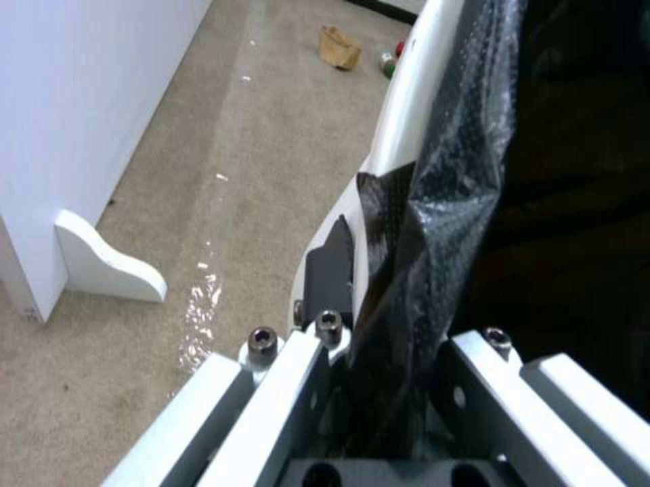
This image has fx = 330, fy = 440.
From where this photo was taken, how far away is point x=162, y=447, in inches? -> Around 2.5 inches.
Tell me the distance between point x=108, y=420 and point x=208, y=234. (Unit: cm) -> It's about 28.7 centimeters.
